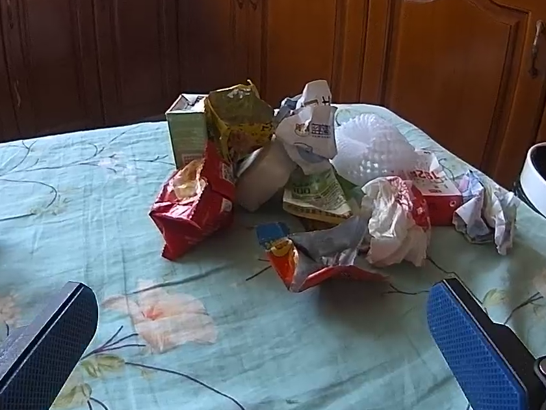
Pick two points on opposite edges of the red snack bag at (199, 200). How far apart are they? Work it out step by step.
Actual size ~ 6.8 cm
Endpoints: (162, 235), (231, 171)
Size in the image = sqrt((231 - 162)**2 + (235 - 171)**2) = 94 px
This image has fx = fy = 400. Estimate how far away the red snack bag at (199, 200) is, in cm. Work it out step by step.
Distance = focal length * actual size / size in the image = 400 * 6.8 / 94 = 28.9 cm
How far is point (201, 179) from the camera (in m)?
0.28
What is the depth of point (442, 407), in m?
0.17
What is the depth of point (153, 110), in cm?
163.0
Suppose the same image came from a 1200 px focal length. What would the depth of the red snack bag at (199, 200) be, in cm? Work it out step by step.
Distance = focal length * actual size / size in the image = 1200 * 6.8 / 94 = 86.8 cm
